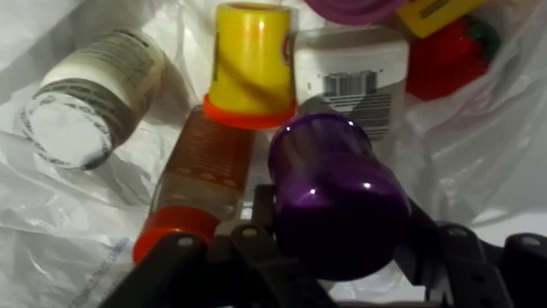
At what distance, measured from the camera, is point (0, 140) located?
0.726ft

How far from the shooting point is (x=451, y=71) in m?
0.21

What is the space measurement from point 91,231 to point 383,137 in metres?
0.18

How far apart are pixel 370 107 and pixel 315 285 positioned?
14.0 centimetres

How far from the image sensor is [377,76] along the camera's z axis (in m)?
0.21

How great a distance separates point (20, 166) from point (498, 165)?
10.03 inches

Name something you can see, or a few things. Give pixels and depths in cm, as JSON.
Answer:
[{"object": "upright brown bottle", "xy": [209, 165], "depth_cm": 20.9}, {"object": "white container", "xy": [350, 63], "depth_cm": 20.5}, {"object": "yellow jar", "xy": [251, 60], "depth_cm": 20.2}, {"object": "leaning white bottle", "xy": [98, 95], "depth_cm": 17.7}, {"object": "purple jar", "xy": [336, 202], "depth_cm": 12.7}]

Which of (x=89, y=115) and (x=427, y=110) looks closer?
(x=89, y=115)

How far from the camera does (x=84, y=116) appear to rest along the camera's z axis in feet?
0.56

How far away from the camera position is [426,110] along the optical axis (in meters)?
0.23

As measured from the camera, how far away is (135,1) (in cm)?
22.2

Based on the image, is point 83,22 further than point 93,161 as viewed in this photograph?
Yes

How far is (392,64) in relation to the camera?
0.21 meters

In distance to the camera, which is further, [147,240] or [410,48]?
[410,48]

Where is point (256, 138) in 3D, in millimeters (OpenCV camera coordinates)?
(-10, -9, 251)

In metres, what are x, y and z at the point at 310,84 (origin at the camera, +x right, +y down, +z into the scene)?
(0.019, -0.035, 0.212)

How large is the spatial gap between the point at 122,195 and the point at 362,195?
18.3cm

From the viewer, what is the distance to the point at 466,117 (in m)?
0.23
